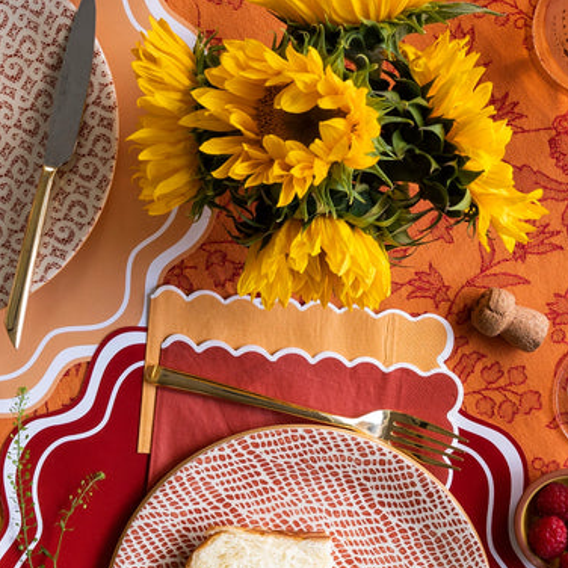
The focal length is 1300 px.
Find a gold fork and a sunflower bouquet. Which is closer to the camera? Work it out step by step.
Gold fork: at (372, 423), depth ~ 82.9 cm
Sunflower bouquet: at (333, 121), depth ~ 63.9 cm
Comparison: 63.9 < 82.9
Closer to the camera: sunflower bouquet
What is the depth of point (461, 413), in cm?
83.8
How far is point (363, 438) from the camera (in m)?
0.817
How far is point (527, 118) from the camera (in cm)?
83.6
